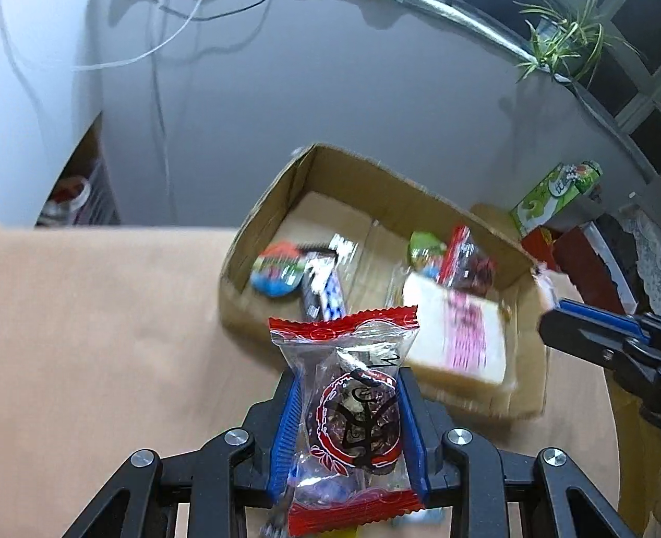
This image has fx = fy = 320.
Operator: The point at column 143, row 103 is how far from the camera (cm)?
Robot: Approximately 49.4cm.
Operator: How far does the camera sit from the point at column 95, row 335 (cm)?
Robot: Approximately 18.7cm.
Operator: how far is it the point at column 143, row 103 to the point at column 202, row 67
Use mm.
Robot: Approximately 147mm.
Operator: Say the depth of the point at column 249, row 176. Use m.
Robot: Approximately 0.713m.
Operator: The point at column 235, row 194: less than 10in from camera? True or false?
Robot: False.
